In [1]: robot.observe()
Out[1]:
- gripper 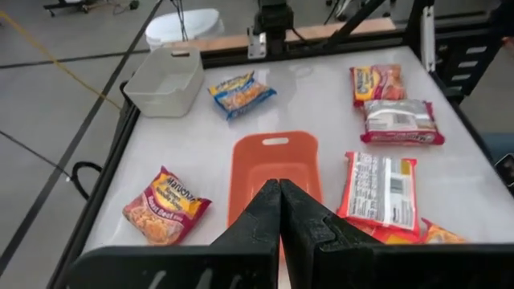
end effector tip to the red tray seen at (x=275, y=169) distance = 39 centimetres.
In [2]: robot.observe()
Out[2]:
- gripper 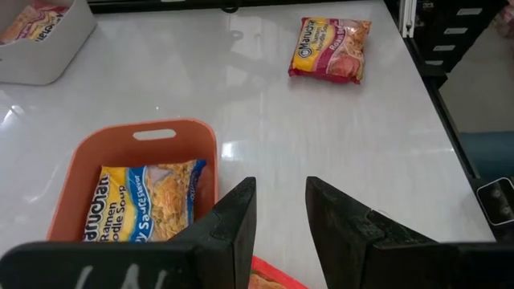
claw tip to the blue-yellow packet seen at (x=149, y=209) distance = 17 centimetres.
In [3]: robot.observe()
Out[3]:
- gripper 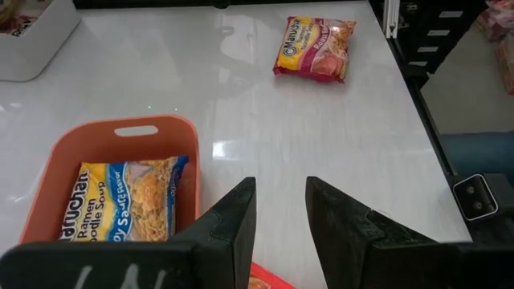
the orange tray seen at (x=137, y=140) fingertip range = 24 centimetres.
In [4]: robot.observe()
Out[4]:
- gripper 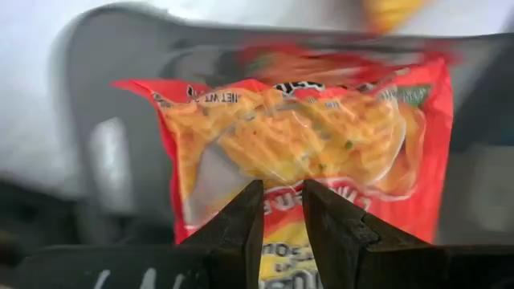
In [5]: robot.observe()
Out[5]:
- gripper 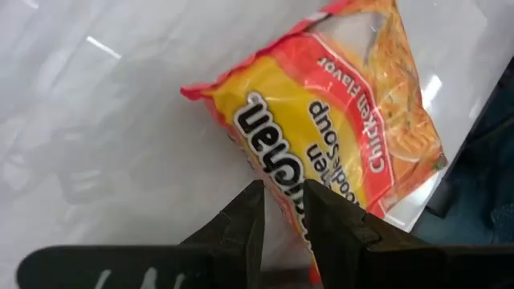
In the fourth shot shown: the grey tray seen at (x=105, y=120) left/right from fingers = Left 11 centimetres.
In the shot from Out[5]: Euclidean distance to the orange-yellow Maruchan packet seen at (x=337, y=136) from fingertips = 4 centimetres.
